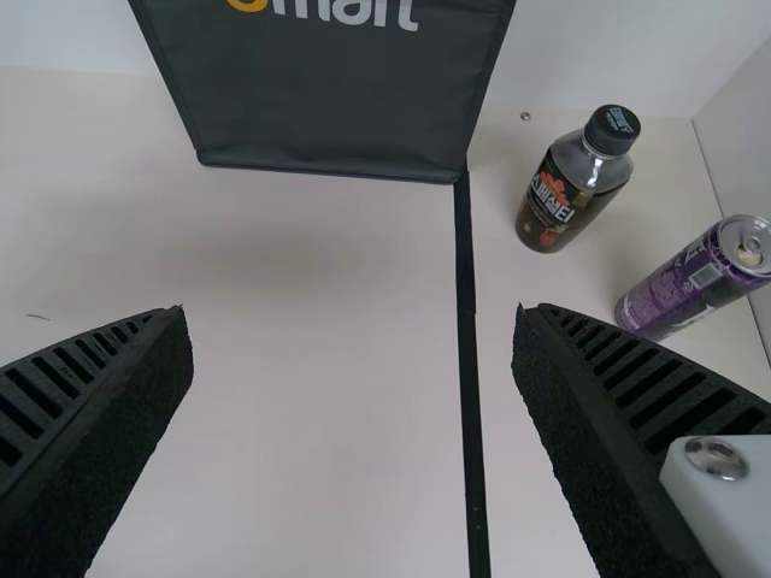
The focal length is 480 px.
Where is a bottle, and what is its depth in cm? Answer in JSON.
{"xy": [576, 181], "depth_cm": 40.9}
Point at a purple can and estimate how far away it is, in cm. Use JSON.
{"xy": [687, 284], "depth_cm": 38.4}
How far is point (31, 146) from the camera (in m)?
0.523
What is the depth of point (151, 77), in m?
0.578
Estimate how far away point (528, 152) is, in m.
0.574
